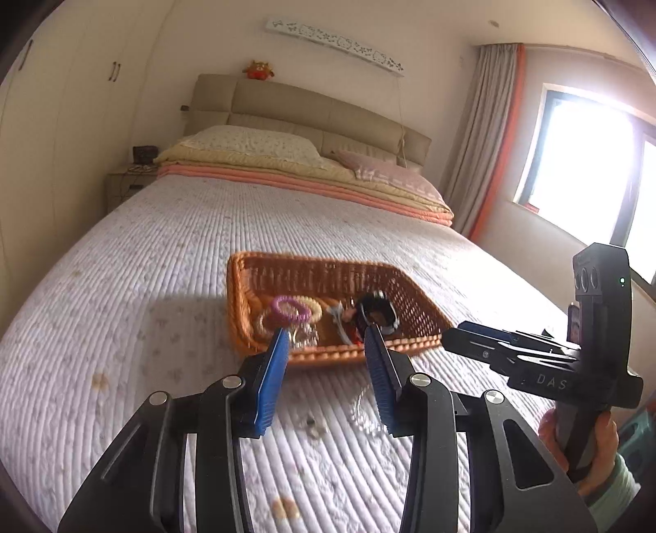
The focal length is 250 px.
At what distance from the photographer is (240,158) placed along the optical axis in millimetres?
1016

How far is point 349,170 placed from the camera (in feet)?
4.039

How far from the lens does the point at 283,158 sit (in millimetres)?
1095

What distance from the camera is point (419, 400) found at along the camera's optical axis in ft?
0.231

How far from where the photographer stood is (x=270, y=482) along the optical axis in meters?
0.146

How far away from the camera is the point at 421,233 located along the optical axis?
108.3 cm

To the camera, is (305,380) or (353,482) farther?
(305,380)

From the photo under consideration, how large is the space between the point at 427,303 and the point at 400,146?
181.4 cm

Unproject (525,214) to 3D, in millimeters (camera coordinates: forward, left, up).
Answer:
(1486, -1532, 445)

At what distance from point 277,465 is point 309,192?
114.7 centimetres

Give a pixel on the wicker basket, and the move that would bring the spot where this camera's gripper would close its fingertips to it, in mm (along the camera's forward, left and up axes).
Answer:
[242, 303], offset (121, 89, 1)

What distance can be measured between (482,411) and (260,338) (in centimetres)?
24.7

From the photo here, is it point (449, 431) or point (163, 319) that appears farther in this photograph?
point (163, 319)

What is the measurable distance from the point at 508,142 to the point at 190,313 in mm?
2399

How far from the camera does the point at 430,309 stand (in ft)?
1.157

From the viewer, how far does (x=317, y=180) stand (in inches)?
46.20

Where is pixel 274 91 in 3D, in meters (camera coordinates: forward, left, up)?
(1.338, 0.357, 1.195)
